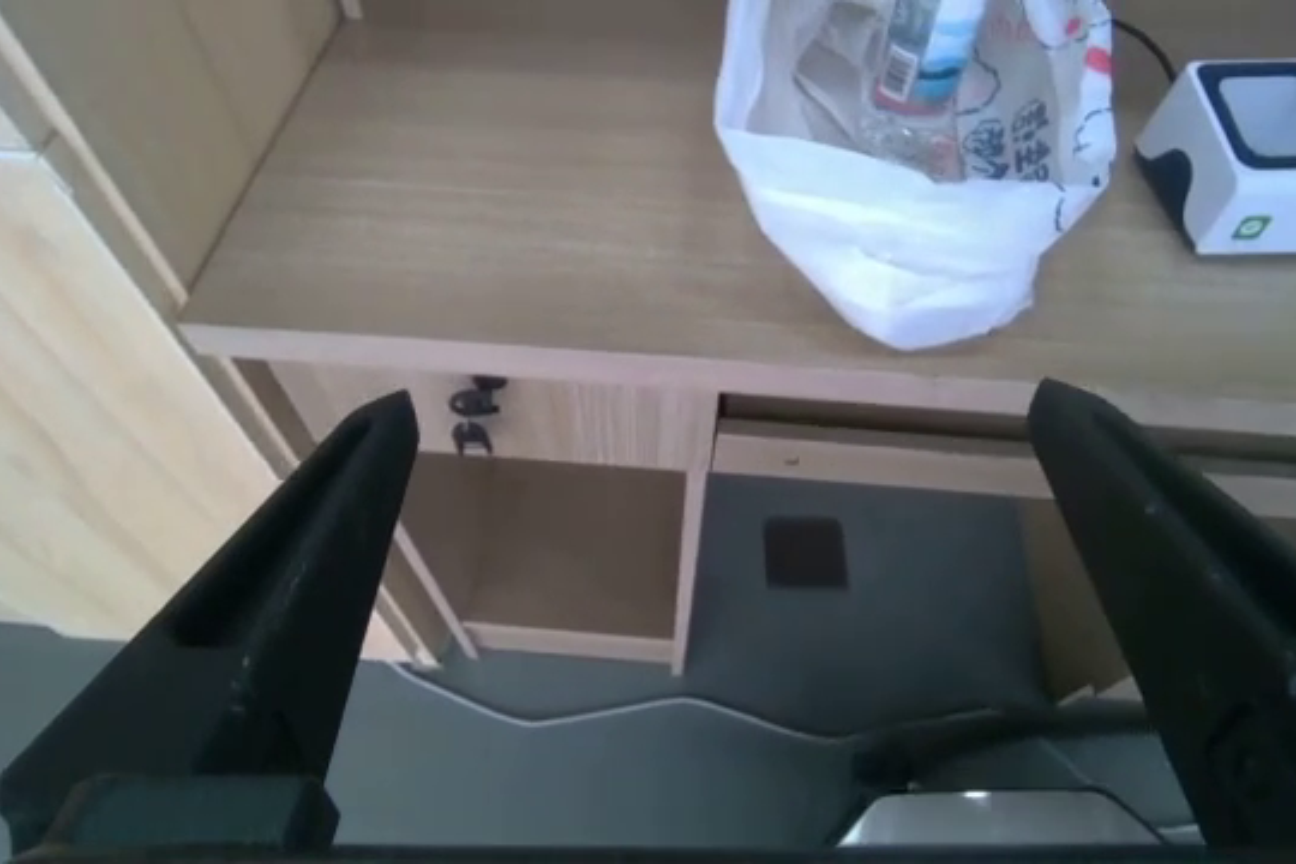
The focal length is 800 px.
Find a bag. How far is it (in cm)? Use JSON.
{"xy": [910, 193], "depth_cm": 39.8}
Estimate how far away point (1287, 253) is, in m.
0.481
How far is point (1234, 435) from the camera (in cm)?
49.3
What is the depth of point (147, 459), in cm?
59.2
